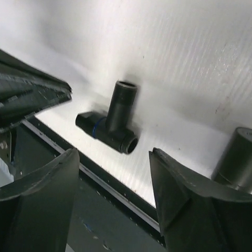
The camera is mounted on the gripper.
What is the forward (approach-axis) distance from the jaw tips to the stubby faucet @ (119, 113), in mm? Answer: 44mm from the fingertips.
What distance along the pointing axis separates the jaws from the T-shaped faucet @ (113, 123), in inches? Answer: Still 1.6in.
